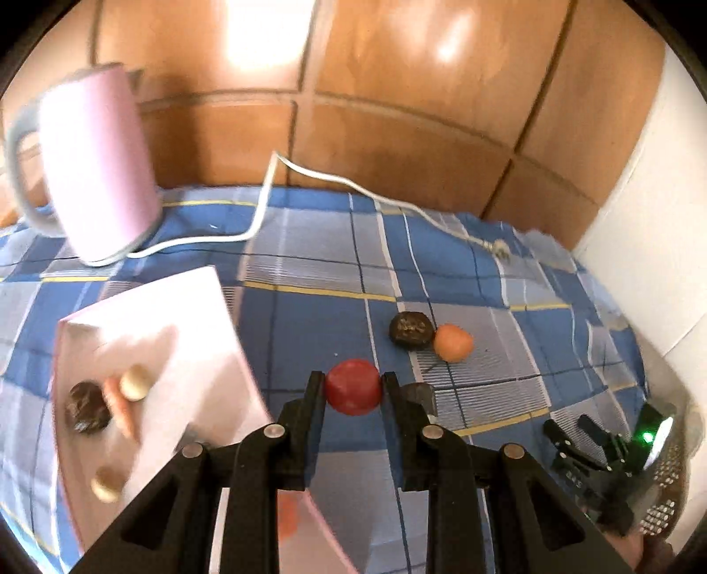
### Tell me the depth offset from the spot at pixel x=399, y=523 to the dark wrinkled fruit @ x=412, y=330. Use centimeters. Answer in JSON.
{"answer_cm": 10.0}

### From where this photo was taken, how far away is the round red fruit @ x=352, y=387? Use centimeters. Answer in JSON.
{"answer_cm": 11.3}

### Guess how far the spot at pixel x=134, y=343 is from the lens. Use centimeters. Answer in JSON.
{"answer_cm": 19.0}

### What's the depth of the spot at pixel x=406, y=97 in this frame? Use centimeters. Answer in JSON.
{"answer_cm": 31.2}

### I want to know how far the orange @ x=452, y=343 is from the camera. Use centimeters. Answer in JSON.
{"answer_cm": 24.4}

### Range to the spot at pixel x=574, y=408? Use centimeters. Answer in JSON.
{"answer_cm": 25.4}

### Distance, the round red fruit @ x=352, y=387 to the dark wrinkled fruit @ x=412, y=330? Use centimeters. Answer in JSON.
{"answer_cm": 15.3}

### For this image, determine the depth of the spot at pixel x=199, y=241. Use centimeters. Answer in JSON.
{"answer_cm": 28.5}

